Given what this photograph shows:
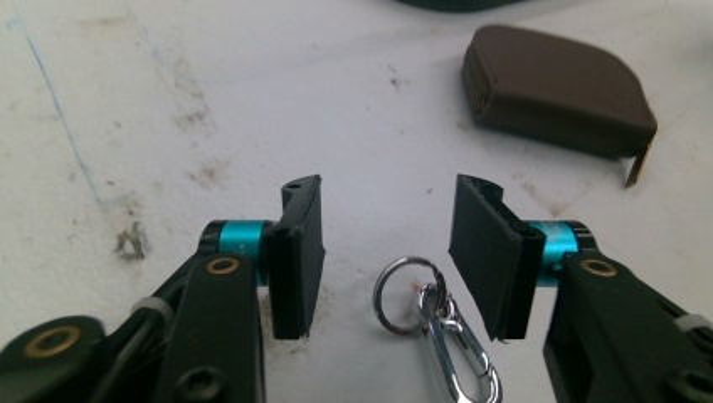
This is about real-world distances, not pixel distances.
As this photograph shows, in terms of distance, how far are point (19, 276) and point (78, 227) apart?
0.078 feet

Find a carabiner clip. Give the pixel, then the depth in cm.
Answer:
(404, 286), 15.2 cm

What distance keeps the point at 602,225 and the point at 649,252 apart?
0.025 meters

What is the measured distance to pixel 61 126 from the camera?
0.170m

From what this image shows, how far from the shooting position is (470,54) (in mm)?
224

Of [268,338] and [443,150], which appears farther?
[443,150]

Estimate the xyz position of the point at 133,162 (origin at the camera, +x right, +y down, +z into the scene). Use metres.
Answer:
(-0.102, -0.018, 0.166)

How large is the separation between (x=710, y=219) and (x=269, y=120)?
25.3 cm

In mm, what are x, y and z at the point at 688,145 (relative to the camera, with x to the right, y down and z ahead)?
(223, -38, 244)

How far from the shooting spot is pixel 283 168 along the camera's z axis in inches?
6.97

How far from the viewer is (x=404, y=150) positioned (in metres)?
0.198

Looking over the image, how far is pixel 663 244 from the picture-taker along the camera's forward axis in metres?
0.189

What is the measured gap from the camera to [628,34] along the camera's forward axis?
329 millimetres

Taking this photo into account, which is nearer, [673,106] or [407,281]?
[407,281]

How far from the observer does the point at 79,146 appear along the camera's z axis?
0.166 m

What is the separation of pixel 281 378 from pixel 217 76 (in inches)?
6.48

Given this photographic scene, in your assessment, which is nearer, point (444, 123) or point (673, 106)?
point (444, 123)

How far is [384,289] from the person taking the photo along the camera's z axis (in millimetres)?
150
